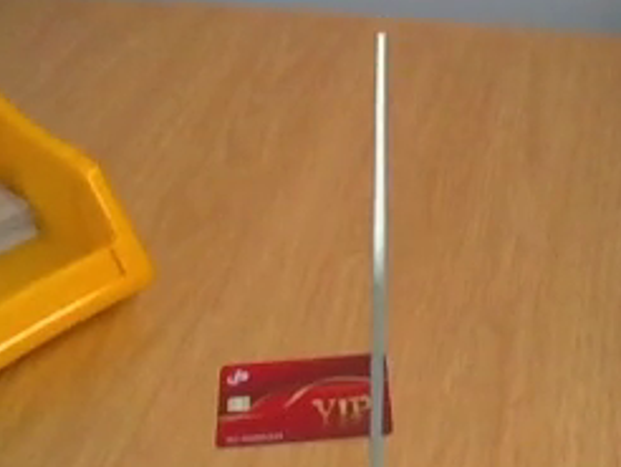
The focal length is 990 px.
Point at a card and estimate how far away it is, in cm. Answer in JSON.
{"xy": [268, 400], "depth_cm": 49.2}
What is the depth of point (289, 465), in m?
0.46
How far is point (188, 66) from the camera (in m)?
0.74
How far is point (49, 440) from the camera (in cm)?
48.0
